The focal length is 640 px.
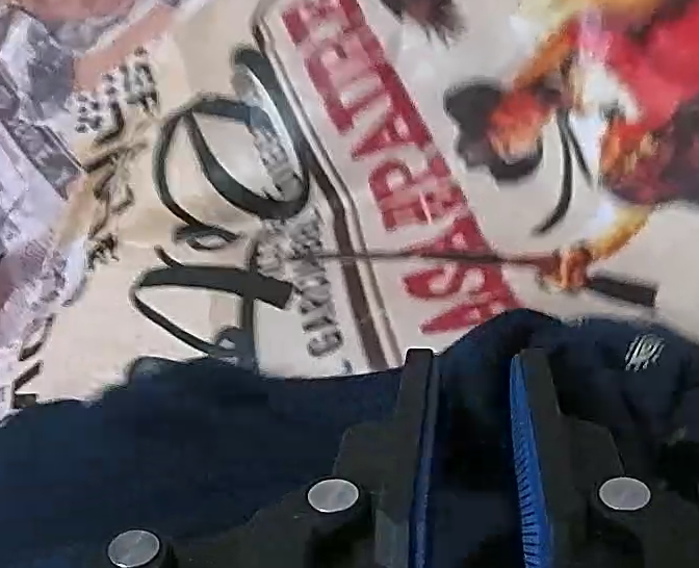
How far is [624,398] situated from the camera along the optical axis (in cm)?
13.7

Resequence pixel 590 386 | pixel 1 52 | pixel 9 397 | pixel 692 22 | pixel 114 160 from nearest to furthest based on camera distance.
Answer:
pixel 590 386
pixel 692 22
pixel 9 397
pixel 114 160
pixel 1 52

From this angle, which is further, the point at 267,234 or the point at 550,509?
the point at 267,234

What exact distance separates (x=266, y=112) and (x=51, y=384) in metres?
0.17

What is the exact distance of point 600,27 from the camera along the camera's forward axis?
261 mm

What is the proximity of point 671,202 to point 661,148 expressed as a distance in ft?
0.09

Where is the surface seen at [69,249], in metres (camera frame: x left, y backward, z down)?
(0.194, -0.412, -0.019)

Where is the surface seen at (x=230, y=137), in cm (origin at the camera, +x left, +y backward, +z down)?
(6.1, -31.5, -7.2)

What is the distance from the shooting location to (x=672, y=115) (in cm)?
24.2

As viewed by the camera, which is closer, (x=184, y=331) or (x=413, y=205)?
(x=184, y=331)

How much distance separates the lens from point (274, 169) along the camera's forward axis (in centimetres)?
30.6

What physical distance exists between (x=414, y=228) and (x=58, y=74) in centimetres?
36.2

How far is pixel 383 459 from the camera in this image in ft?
0.30

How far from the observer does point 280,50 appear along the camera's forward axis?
30.8cm

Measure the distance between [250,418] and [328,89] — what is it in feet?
0.54

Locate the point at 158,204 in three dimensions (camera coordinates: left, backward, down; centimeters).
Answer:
(10.2, -32.8, -4.0)

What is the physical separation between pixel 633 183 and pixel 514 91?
0.235ft

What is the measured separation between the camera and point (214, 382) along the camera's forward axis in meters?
0.22

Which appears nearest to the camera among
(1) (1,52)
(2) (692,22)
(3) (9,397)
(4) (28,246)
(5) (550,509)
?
(5) (550,509)

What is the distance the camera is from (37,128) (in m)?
0.45

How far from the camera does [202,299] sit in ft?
0.85

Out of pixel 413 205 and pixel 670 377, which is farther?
pixel 413 205

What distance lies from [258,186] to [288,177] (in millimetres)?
16
